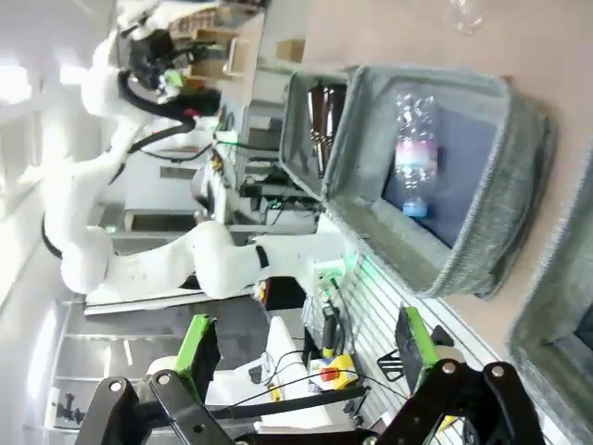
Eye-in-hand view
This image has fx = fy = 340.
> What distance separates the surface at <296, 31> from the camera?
I'd say 2811mm.
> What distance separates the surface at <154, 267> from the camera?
I'd say 746mm.
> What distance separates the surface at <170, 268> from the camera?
I'd say 757mm.
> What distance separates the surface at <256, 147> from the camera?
I'd say 2159mm.
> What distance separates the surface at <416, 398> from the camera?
I'd say 84mm.
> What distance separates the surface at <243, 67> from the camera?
I'd say 1886mm.
